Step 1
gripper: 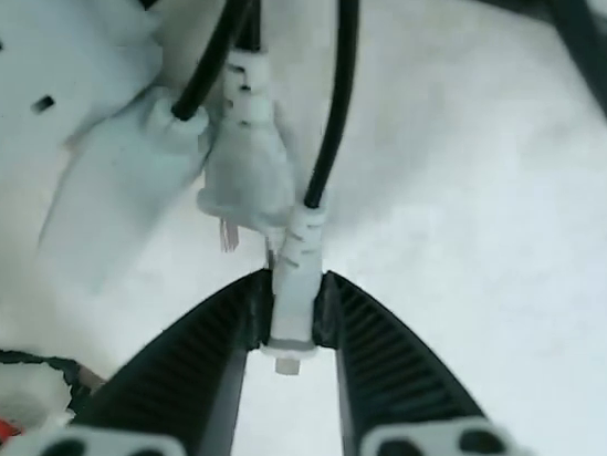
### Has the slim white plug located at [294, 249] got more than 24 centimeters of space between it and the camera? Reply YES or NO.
NO

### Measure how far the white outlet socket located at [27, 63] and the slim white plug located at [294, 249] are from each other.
I get 6.5 centimeters.

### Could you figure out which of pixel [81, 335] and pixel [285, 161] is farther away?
It's pixel [81, 335].

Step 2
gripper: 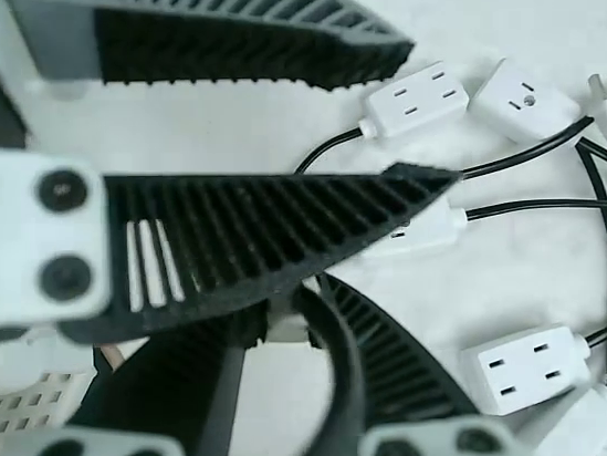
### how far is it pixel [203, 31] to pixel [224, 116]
Straight line: 19.9 centimeters.

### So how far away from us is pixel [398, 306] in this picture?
Close to 24.3 centimeters.

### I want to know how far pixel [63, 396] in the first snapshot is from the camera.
The depth is 22.1 centimeters.

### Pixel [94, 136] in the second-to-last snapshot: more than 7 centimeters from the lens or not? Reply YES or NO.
YES

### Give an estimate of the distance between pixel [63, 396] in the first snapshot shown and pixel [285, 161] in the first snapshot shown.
Roughly 17.3 centimeters in a straight line.

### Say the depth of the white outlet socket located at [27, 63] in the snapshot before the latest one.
That's 9.0 centimeters.

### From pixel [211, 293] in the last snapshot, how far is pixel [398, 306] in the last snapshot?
Roughly 18.4 centimeters.

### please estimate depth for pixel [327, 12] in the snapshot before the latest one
It's 9.1 centimeters away.

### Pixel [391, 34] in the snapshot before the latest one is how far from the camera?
I'd say 9.0 centimeters.

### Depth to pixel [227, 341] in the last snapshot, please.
It's about 10.7 centimeters away.

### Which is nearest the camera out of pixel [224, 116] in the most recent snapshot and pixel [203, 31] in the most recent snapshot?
Going with pixel [203, 31] in the most recent snapshot.

